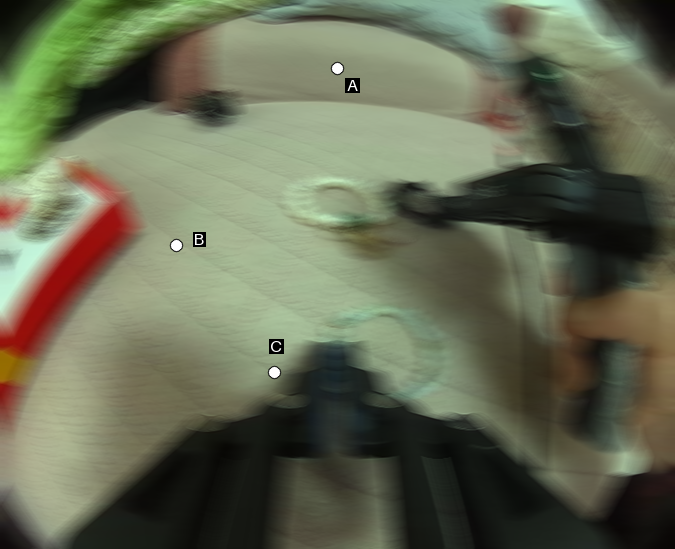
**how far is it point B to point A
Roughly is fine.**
about 44 cm

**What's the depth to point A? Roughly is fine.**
about 36 cm

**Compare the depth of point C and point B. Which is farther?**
point B

